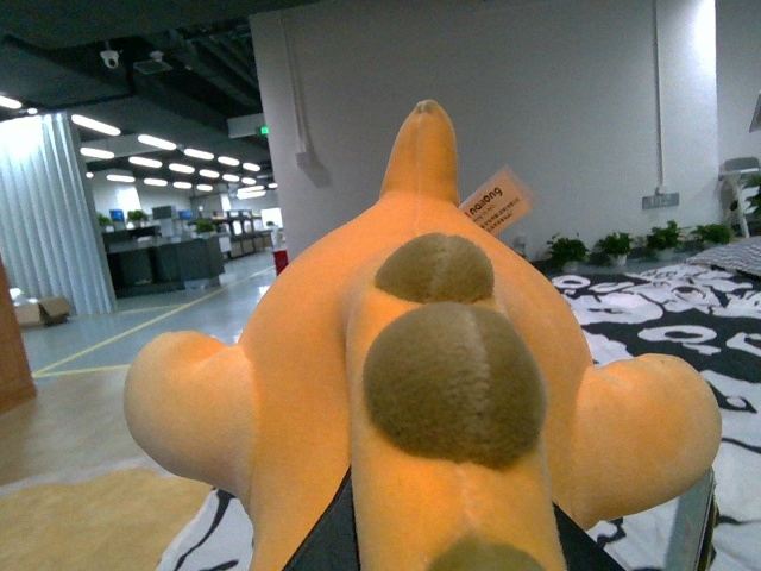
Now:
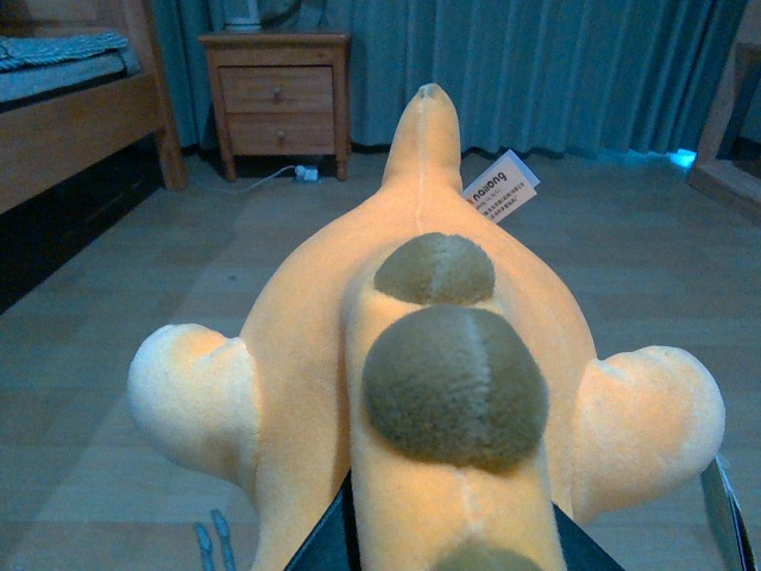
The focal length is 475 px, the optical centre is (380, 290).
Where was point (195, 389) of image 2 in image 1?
moved
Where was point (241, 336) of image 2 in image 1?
moved
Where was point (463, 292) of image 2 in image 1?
moved
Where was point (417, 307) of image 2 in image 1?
moved
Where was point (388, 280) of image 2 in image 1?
moved
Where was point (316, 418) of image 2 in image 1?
moved
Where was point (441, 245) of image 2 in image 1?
moved
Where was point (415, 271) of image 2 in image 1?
moved
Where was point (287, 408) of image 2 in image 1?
moved
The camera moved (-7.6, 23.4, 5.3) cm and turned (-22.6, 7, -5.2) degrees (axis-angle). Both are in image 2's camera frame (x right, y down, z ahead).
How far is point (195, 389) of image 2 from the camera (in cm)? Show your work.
Same point in image 1: it moved, so can't triangulate
Depth: about 13.5 cm
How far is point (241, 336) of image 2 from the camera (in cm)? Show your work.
Same point in image 1: it moved, so can't triangulate
Depth: about 14.8 cm
